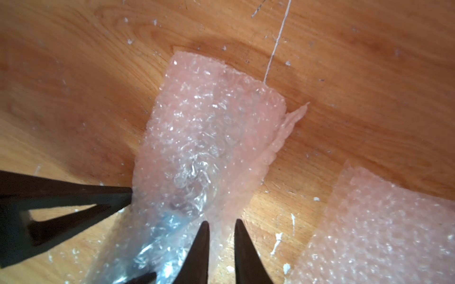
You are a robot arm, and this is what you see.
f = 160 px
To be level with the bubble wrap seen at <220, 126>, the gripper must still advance 2 inches.
